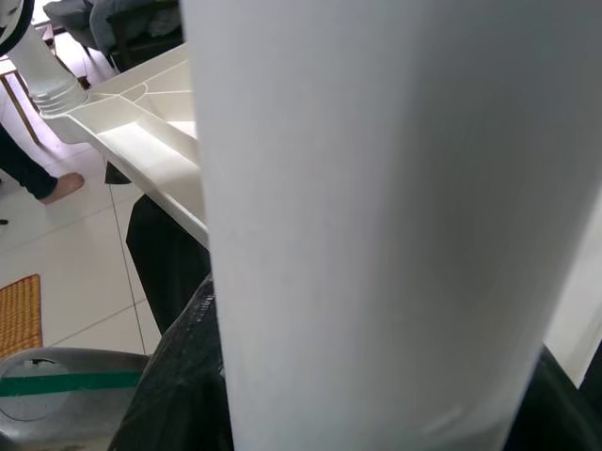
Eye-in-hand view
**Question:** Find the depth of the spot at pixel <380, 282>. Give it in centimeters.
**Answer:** 5.1 centimeters

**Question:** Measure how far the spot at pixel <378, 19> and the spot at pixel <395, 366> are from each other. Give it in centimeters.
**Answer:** 4.6 centimeters

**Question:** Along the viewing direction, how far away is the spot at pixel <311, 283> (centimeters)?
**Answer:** 5.3 centimeters

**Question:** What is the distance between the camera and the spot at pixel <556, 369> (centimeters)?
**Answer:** 6.4 centimeters

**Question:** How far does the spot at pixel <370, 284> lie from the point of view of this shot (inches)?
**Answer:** 2.0 inches

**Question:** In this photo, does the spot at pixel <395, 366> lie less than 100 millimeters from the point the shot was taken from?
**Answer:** yep

